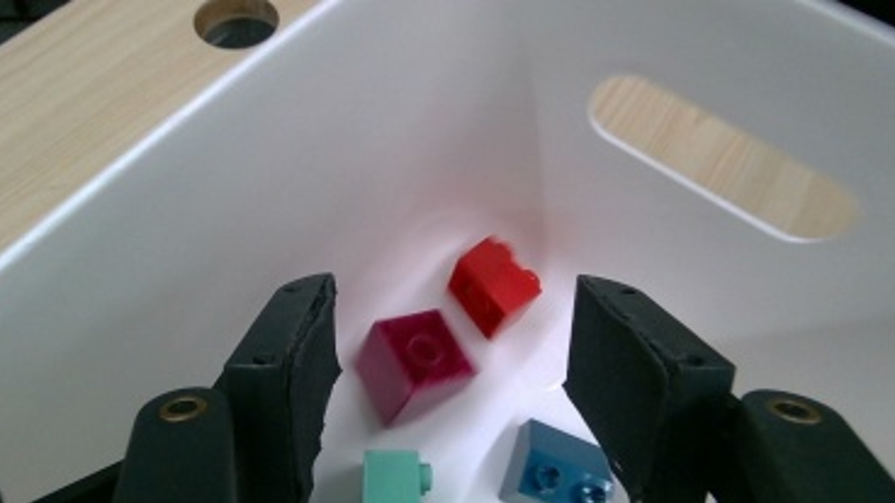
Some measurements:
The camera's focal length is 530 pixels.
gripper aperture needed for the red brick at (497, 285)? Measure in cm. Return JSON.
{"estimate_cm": 3.1}
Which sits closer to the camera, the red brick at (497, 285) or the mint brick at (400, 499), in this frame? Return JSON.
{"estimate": "mint brick"}
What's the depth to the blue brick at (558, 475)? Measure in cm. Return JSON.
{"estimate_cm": 18.2}
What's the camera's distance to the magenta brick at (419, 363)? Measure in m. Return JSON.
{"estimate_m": 0.191}
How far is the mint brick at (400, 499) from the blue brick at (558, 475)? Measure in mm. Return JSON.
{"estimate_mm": 55}
